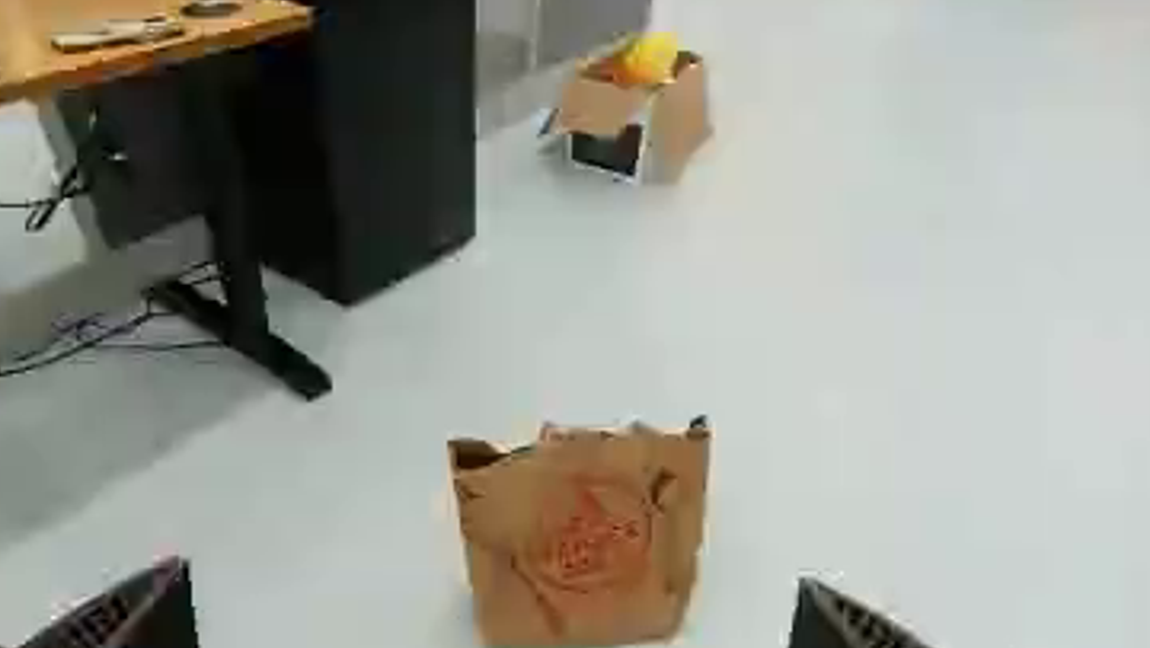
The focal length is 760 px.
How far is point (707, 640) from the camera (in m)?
1.14
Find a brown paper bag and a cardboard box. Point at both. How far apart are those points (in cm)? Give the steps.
Brown paper bag: at (579, 547), depth ≈ 105.6 cm
Cardboard box: at (685, 119), depth ≈ 239.9 cm
Difference across the image ≈ 122.8 cm
Depth difference = 239.9 - 105.6 = 134.3 cm
Total distance = sqrt(difference across the image^2 + depth difference^2) = sqrt(122.8^2 + 134.3^2) = 182.0 cm
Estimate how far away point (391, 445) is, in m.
1.46
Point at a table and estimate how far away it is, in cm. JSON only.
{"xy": [170, 39], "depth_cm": 99.4}
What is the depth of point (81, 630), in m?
0.15
